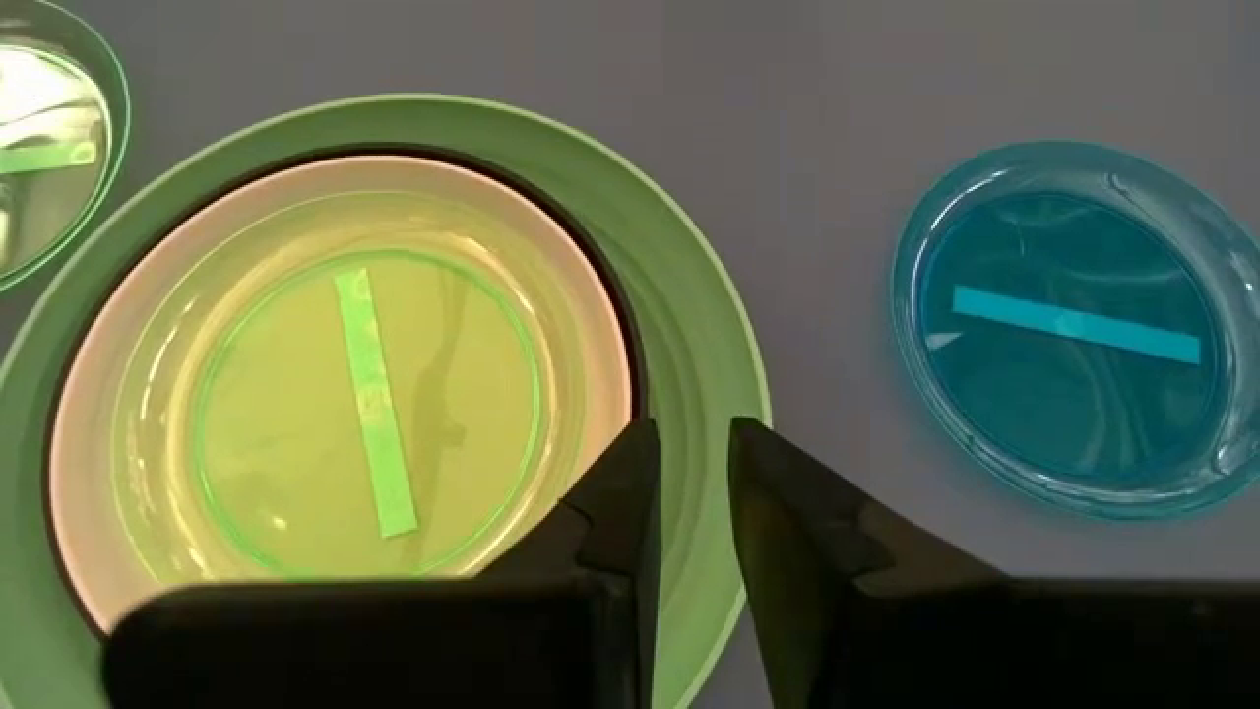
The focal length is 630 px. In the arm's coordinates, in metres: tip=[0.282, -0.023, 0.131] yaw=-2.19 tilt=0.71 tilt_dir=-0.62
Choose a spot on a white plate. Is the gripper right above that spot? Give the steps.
White plate: at (119, 375)
Spot straight below the gripper: (656, 529)
Error right in the picture ≈ -0.193 m
Error up in the picture ≈ 0.048 m
Picture right, in the arm's axes = (cos(yaw), sin(yaw)) = (cos(-2.19), sin(-2.19)) = (-0.580, -0.814)
Picture up, in the arm's axes = (-sin(yaw), cos(yaw)) = (0.814, -0.580)
Move = error right × picture right + error up × picture up = -0.193 × (-0.580, -0.814) + 0.048 × (0.814, -0.580) = (0.151, 0.129) m
Goal = tip + move = (0.282, -0.023) + (0.151, 0.129) = (0.433, 0.106) m
Length of the move = √(0.151² + 0.129²) = 0.199 m
Lined up (within 0.02 m)? 0.199 ≥ 0.02, so no
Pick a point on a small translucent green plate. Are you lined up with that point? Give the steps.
Small translucent green plate: at (365, 404)
Spot straight below the gripper: (656, 529)
Error right in the picture ≈ -0.110 m
Error up in the picture ≈ 0.043 m
Picture right, in the arm's axes = (cos(yaw), sin(yaw)) = (cos(-2.19), sin(-2.19)) = (-0.580, -0.814)
Picture up, in the arm's axes = (-sin(yaw), cos(yaw)) = (0.814, -0.580)
Move = error right × picture right + error up × picture up = -0.110 × (-0.580, -0.814) + 0.043 × (0.814, -0.580) = (0.099, 0.065) m
Goal = tip + move = (0.282, -0.023) + (0.099, 0.065) = (0.381, 0.042) m
Length of the move = √(0.099² + 0.065²) = 0.118 m
Lined up (within 0.02 m)? 0.118 ≥ 0.02, so no
